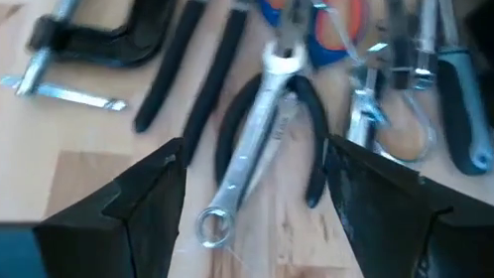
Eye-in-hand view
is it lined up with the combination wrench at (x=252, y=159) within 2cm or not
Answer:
no
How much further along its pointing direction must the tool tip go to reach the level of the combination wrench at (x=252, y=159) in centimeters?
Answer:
6.8
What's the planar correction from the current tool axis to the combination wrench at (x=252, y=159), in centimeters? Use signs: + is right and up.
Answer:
(0.7, -4.3)
